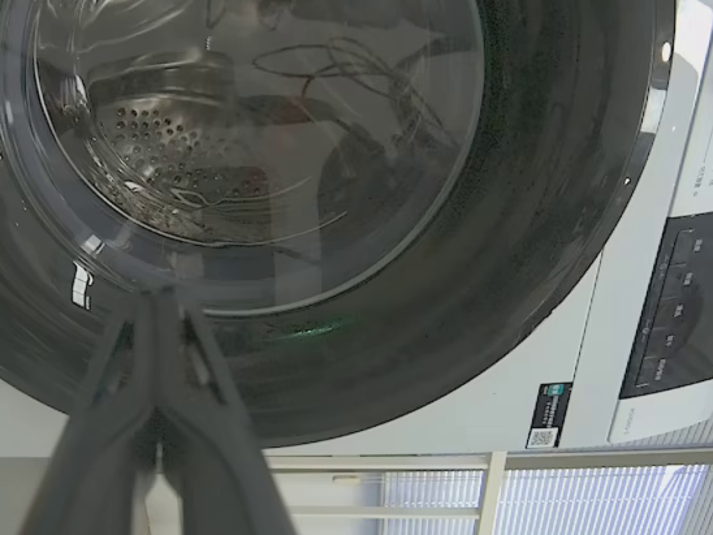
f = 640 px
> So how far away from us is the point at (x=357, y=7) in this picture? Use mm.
357
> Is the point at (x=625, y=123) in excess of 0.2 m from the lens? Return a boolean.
True
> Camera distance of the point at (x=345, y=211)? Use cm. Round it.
42
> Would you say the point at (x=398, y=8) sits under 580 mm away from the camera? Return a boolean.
True
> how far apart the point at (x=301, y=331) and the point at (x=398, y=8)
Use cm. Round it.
20
